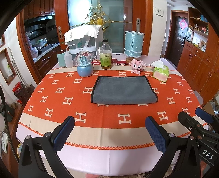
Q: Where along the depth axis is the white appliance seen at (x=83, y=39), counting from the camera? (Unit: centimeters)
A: Roughly 55.9 centimeters from the viewpoint.
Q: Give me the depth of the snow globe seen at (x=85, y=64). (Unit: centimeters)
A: 45.1 centimeters or so.
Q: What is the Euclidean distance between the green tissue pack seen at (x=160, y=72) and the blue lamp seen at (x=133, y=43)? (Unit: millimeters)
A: approx 256 millimeters
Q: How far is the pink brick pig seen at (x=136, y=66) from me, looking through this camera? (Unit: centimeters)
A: Maybe 47.6 centimeters.
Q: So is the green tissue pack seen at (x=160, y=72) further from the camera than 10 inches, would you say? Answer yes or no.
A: yes
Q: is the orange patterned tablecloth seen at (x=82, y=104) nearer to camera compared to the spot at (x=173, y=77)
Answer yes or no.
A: yes
